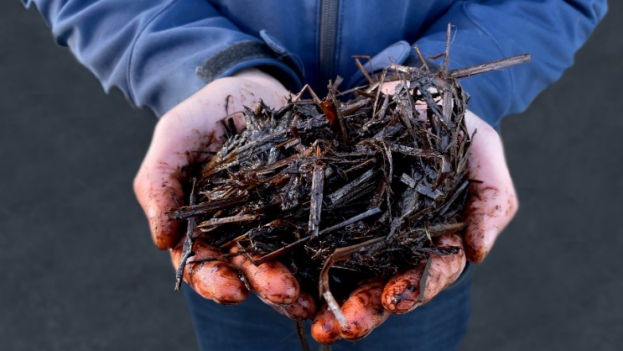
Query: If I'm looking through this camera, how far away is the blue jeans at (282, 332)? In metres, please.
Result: 0.951
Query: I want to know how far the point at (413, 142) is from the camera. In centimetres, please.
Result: 74.5
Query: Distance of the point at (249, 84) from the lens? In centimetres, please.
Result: 90.1
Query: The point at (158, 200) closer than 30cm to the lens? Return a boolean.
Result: False
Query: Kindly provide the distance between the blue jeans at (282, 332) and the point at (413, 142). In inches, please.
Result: 12.8
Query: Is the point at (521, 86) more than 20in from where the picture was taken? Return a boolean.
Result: True
